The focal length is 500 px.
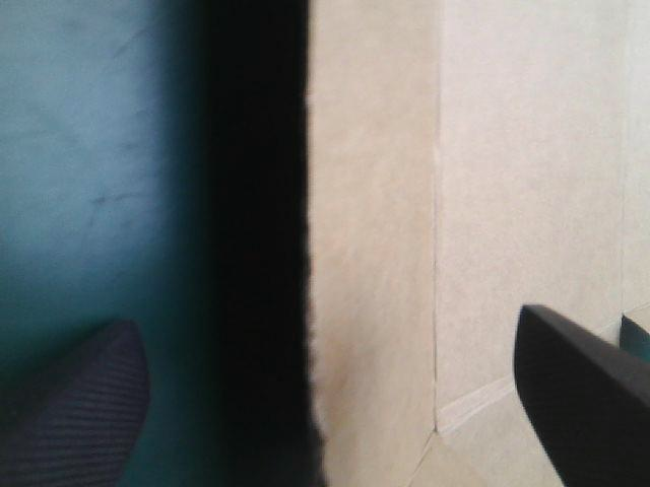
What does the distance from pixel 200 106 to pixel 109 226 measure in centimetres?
3.8

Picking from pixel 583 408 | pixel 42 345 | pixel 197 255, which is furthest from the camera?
pixel 197 255

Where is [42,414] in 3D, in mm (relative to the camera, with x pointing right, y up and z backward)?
(-45, -32, -82)

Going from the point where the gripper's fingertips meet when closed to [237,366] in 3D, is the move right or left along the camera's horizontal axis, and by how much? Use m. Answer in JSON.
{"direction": "left", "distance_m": 0.026}

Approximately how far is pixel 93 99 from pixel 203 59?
30mm

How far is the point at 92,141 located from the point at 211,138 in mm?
29

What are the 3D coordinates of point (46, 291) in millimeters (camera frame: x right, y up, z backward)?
(-61, -16, -113)

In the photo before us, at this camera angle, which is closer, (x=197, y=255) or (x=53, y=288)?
(x=53, y=288)

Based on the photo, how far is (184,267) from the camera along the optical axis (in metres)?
0.133

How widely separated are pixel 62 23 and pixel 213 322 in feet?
0.267

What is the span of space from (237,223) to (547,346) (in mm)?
82

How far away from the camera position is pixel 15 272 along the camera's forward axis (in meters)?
0.110

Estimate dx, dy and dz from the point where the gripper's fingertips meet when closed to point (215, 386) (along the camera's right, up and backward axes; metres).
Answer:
(-0.031, -0.016, -0.021)

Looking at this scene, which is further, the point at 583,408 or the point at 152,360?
the point at 152,360

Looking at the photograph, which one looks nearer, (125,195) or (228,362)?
(125,195)

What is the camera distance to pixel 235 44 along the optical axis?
0.443 ft

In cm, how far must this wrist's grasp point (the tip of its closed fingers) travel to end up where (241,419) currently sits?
4.7

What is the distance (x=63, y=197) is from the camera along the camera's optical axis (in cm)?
11.4

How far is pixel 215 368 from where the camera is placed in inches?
5.54

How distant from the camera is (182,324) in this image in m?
0.134

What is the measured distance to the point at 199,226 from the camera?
0.134 meters

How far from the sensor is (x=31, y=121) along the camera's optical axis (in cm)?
10.9

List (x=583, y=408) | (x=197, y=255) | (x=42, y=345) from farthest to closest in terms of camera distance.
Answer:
(x=197, y=255), (x=42, y=345), (x=583, y=408)

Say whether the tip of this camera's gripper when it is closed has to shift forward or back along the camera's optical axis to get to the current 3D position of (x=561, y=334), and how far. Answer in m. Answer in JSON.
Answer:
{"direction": "back", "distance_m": 0.020}

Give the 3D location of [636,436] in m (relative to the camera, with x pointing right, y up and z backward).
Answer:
(0.049, -0.034, -0.078)

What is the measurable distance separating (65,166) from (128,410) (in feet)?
0.184

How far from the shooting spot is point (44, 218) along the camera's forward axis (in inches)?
4.41
